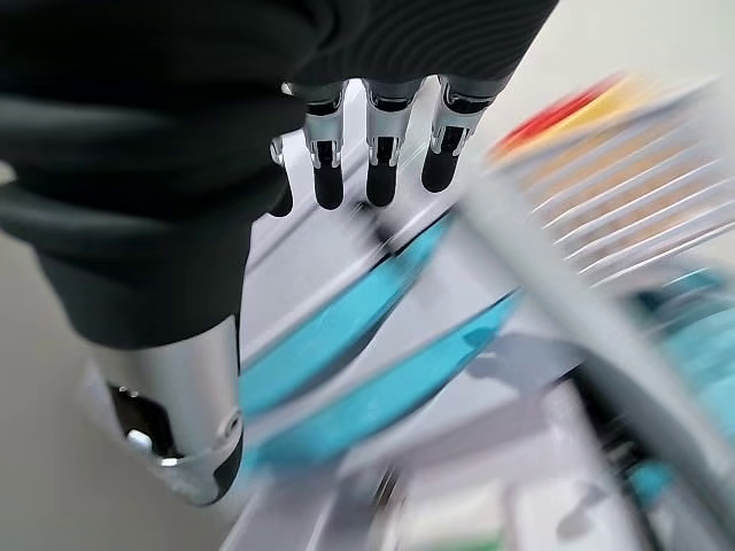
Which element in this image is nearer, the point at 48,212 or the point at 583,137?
the point at 48,212

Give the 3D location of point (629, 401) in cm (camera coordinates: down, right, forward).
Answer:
(9.3, 20.2, 26.9)

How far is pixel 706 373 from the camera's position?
0.319 meters

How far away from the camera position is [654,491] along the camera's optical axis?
0.944 feet

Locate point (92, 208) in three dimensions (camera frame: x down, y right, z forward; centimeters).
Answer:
(-0.9, -3.4, 4.5)

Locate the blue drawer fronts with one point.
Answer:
(346, 346)

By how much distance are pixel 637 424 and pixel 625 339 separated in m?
0.066

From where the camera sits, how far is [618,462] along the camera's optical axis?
287 millimetres

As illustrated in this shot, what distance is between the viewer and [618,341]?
0.267 meters

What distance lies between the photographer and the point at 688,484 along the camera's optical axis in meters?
0.278

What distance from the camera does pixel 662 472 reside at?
28.0 centimetres

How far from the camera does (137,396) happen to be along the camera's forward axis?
0.206ft

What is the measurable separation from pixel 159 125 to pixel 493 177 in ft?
0.830

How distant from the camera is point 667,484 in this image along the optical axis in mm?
282

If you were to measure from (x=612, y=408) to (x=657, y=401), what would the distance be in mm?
31

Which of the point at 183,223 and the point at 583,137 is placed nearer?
the point at 183,223

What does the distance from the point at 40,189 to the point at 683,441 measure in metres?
0.391
